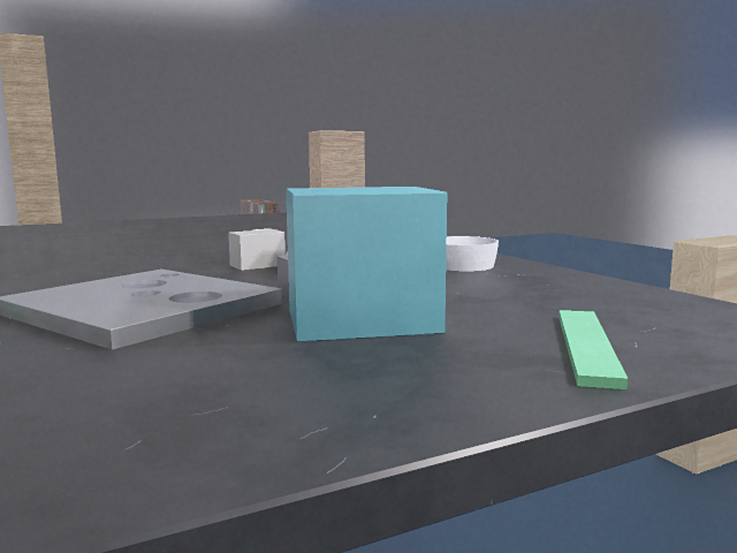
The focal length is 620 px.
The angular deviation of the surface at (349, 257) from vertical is 0 deg.
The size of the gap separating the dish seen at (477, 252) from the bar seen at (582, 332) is 7.8 inches.
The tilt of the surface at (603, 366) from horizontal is 0 deg.
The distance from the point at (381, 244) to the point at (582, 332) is 5.7 inches.
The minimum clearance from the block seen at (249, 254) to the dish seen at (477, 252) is 6.4 inches.
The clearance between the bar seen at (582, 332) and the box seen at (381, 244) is 3.1 inches.
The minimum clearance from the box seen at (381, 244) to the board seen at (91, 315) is 1.0 inches.
